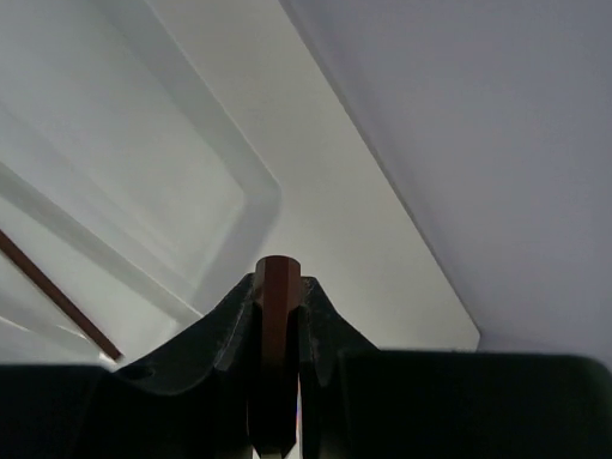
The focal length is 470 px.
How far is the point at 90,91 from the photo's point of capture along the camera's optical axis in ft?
0.772

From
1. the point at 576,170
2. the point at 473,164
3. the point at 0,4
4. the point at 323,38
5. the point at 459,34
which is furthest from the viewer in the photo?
the point at 473,164

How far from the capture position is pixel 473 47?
0.348m

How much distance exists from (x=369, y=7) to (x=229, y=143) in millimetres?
152

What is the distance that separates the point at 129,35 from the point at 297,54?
157 mm

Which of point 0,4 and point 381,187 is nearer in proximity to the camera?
point 0,4

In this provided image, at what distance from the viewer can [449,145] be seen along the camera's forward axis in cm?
46.6

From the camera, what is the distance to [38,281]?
22.3 cm

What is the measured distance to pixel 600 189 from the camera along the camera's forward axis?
447 millimetres

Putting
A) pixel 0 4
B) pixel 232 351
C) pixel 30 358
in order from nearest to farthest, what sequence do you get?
pixel 232 351 < pixel 0 4 < pixel 30 358

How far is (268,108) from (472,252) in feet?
1.414

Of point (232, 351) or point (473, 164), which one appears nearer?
point (232, 351)

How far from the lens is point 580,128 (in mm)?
385

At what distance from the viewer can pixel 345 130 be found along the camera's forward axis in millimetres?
445

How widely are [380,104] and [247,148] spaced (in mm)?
194

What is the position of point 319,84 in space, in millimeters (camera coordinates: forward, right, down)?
(401, 11, -124)

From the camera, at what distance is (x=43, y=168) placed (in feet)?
0.721

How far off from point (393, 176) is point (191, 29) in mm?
319

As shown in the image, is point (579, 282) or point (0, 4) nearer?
point (0, 4)

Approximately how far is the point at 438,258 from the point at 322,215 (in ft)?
1.147

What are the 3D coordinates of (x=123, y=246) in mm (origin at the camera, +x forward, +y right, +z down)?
(260, -102, 9)

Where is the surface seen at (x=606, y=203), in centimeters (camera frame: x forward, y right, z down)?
(46.1, 29.5, -2.6)

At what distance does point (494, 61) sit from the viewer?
35.5 cm
